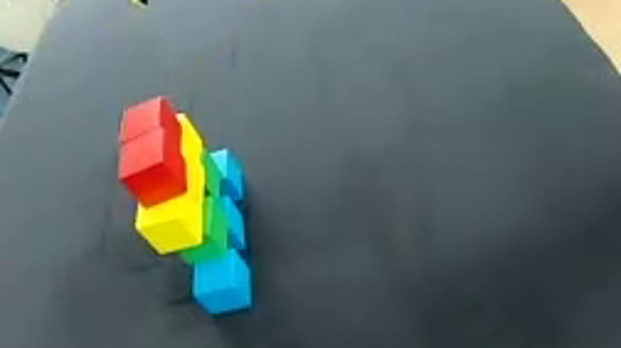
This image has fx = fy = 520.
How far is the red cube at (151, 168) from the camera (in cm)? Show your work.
Real span ≈ 4.4 cm
Edge pixels: (146, 131), (157, 204)
Span in the image = √((157 - 146)² + (204 - 131)²) = 74 px
Distance = focal length · real span / span in the image = 520 · 4.4 / 74 = 30.9 cm
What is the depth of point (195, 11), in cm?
62.6
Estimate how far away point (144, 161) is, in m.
0.287
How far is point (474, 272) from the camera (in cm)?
31.4
